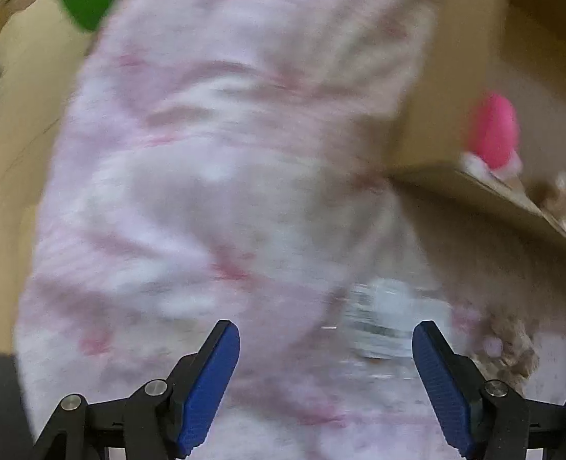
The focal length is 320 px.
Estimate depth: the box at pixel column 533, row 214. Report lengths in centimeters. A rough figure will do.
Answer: 8 centimeters from the camera.
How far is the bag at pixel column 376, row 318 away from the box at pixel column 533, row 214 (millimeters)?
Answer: Straight line: 83 millimeters.
